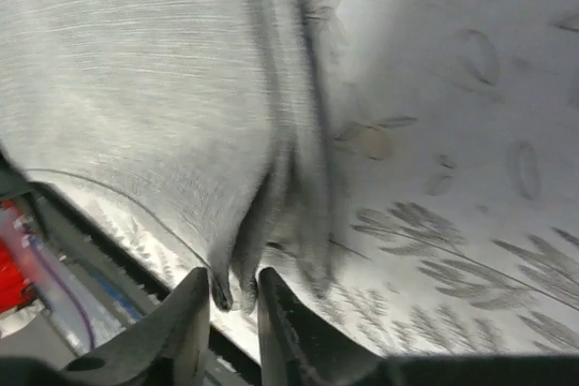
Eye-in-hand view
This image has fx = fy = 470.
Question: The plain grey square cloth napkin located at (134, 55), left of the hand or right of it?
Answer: left

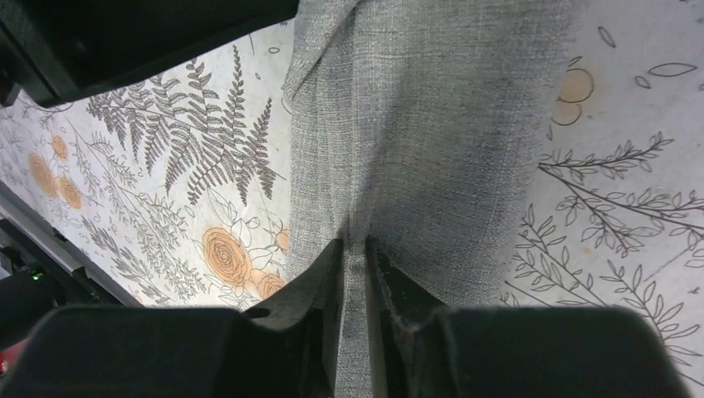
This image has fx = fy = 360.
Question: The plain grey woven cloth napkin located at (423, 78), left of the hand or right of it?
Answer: right

